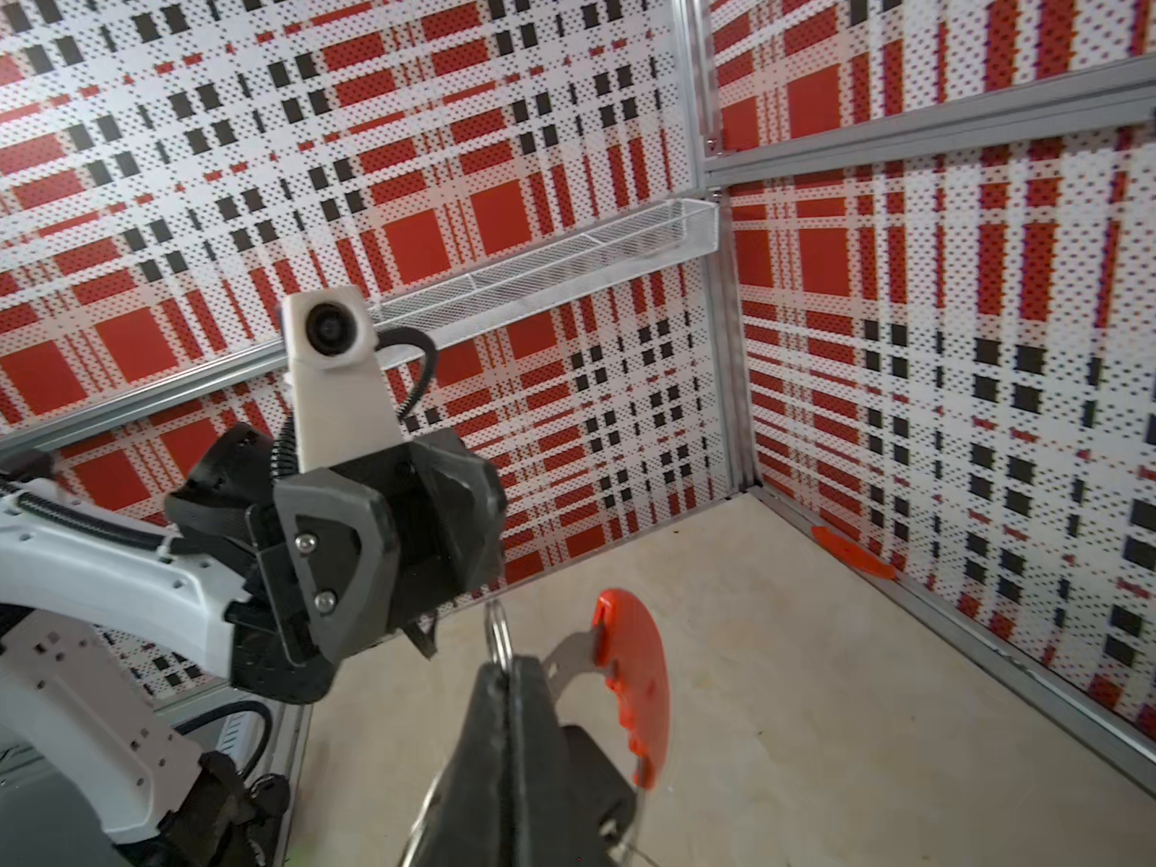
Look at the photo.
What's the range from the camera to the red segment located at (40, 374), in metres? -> 0.589 m
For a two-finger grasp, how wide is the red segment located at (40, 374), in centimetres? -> 6.6 cm
